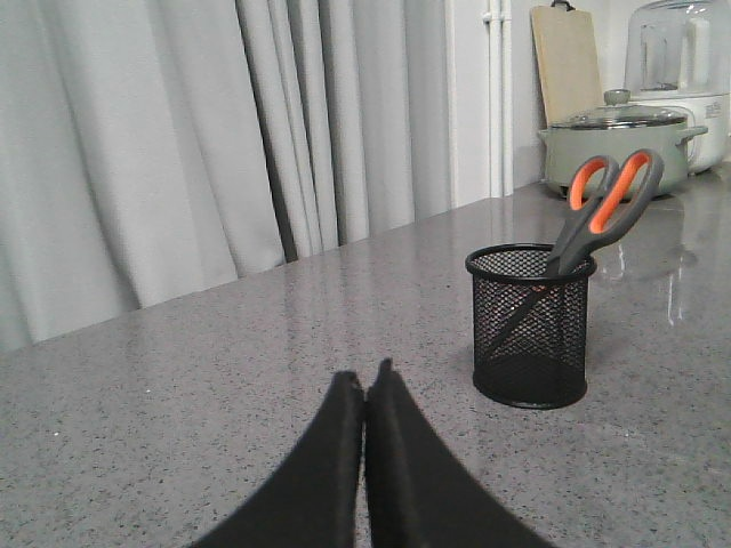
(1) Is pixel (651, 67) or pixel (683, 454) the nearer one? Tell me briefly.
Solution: Pixel (683, 454).
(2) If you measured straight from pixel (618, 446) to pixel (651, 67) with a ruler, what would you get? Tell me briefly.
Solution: Just about 119.2cm.
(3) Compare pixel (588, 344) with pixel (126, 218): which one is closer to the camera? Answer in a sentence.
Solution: Pixel (588, 344) sits closer.
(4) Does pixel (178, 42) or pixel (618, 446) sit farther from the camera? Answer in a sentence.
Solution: My answer is pixel (178, 42).
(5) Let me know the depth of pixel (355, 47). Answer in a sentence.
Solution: That's 83.9cm.
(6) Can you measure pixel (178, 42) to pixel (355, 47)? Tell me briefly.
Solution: Estimated: 27.6cm.
